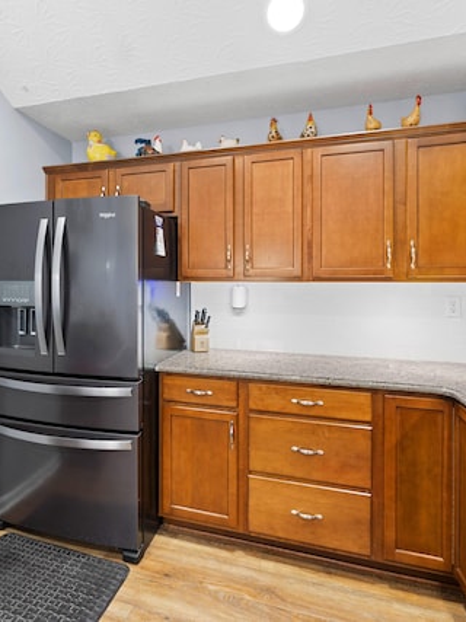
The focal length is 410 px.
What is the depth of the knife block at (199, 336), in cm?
264.3
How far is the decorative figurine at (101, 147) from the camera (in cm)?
272.1
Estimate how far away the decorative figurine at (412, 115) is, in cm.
215.2
